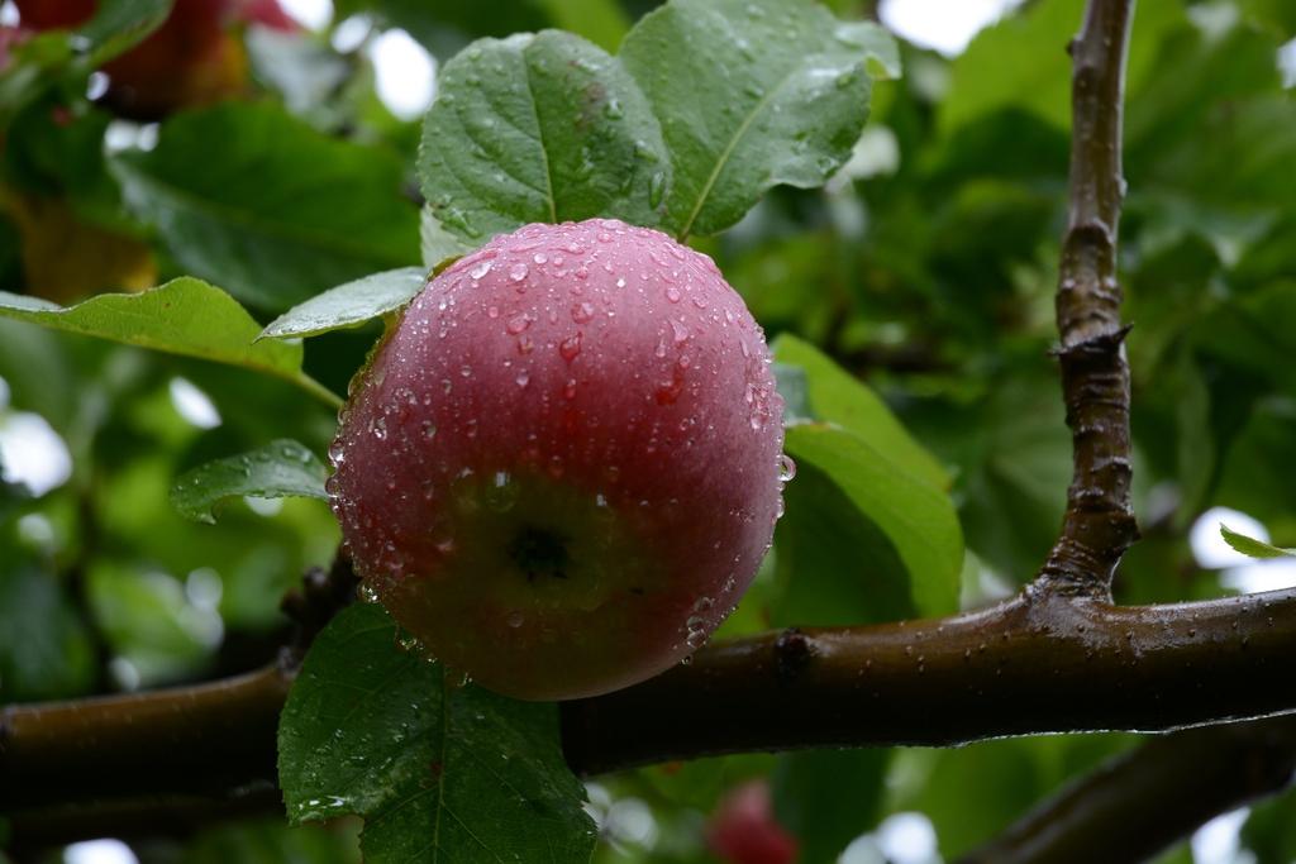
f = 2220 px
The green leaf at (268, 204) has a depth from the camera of 53.2cm.
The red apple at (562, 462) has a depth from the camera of 32.4cm.
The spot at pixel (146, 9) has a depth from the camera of 48.1cm.
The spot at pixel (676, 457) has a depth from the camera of 32.8cm.
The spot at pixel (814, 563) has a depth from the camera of 43.4cm.
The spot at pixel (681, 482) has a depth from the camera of 32.8cm.
